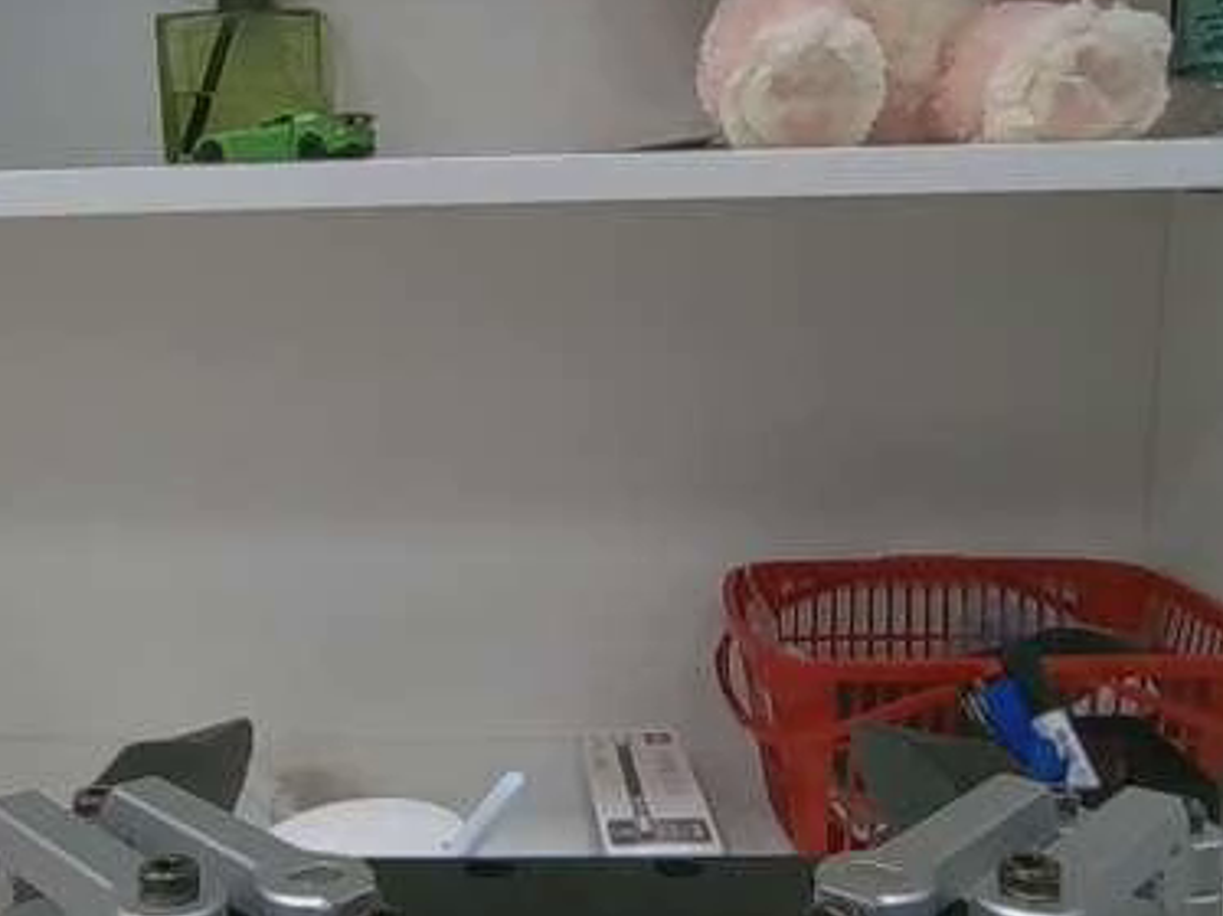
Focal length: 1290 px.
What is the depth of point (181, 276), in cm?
75.9
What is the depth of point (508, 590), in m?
0.783
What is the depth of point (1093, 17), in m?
0.506
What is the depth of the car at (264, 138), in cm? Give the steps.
Real size ≈ 7.4 cm
Edges: (196, 142), (373, 132)
Size in pixels = √((373 − 196)² + (142 − 132)²) = 177 px
Depth = focal length × real size / size in pixels = 1290 × 7.4 / 177 = 53.9 cm
